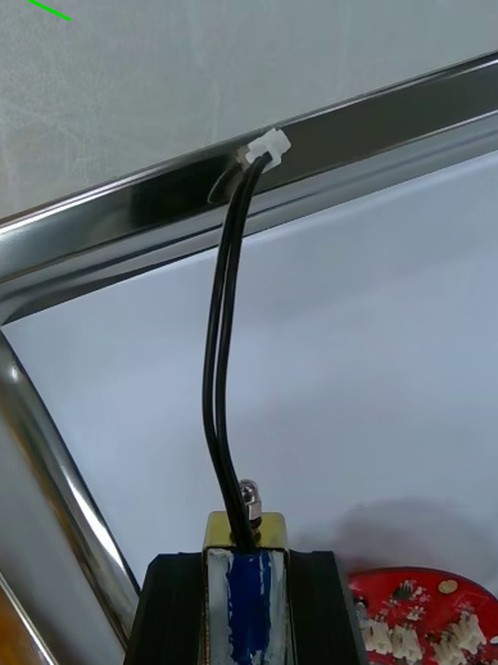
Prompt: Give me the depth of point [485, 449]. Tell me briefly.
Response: It's about 162 mm away.

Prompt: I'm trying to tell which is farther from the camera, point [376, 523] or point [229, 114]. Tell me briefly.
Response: Point [376, 523] sits farther back.

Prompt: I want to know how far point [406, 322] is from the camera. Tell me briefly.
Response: Roughly 147 mm from the viewpoint.

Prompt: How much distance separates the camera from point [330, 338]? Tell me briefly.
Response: Depth: 145 mm.

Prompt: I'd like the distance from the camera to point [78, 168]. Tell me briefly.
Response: 127 mm.

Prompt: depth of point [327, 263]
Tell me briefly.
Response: 139 mm from the camera.

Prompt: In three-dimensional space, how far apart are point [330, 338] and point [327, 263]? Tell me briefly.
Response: Roughly 22 mm in a straight line.

